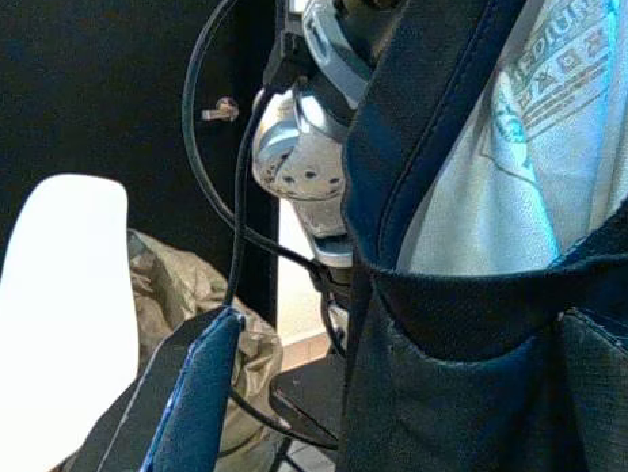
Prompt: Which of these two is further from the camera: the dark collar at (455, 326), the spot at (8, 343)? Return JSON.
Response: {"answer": "spot at (8, 343)"}

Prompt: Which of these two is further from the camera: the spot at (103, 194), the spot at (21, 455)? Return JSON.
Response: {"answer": "spot at (103, 194)"}

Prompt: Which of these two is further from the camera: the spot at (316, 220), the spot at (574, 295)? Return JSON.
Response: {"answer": "spot at (316, 220)"}

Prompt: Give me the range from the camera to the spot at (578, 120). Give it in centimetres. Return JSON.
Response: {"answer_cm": 11.6}

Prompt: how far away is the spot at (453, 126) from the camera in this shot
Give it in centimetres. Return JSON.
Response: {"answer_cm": 13.4}

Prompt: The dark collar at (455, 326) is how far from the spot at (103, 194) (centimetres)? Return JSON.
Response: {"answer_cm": 91.9}

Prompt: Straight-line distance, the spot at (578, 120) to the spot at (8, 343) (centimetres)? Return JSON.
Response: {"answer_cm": 99.4}

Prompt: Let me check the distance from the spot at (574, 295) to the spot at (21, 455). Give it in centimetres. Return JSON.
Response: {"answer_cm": 90.5}

